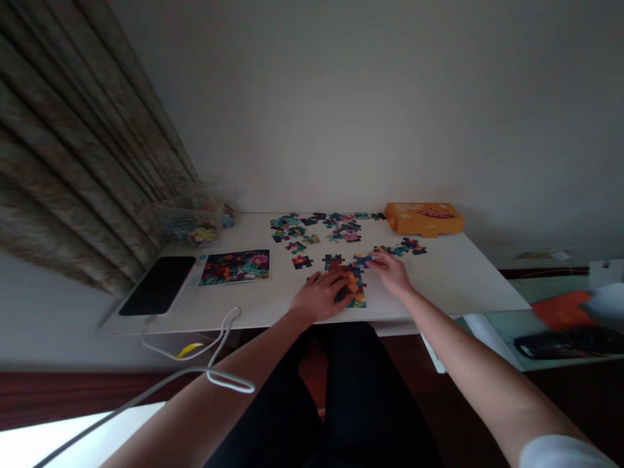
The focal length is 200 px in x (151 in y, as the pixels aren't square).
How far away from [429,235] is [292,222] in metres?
0.45

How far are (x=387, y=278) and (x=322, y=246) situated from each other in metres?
0.22

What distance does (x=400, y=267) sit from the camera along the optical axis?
0.43 meters

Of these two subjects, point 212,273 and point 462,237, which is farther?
point 462,237

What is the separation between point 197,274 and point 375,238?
1.604 ft

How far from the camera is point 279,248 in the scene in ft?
1.91

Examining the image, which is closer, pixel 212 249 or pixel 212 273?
pixel 212 273

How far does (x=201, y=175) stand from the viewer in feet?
2.26

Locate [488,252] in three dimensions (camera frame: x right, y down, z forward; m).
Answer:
(1.018, 0.146, 1.048)

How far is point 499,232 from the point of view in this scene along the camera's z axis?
3.422 feet

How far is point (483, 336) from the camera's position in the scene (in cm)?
60.1

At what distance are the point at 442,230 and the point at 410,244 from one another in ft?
0.46

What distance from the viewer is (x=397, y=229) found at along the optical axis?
606 millimetres

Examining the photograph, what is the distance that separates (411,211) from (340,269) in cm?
34.9

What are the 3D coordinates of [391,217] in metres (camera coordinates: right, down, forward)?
(0.262, -0.070, 0.632)

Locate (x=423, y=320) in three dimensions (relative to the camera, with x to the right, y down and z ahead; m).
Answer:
(0.200, 0.206, 0.340)

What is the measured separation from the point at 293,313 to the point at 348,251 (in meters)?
0.26

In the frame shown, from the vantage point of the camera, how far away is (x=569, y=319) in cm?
55.0

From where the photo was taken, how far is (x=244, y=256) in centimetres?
56.3

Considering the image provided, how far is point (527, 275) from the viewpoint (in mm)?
1009

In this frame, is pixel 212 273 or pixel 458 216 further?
pixel 458 216
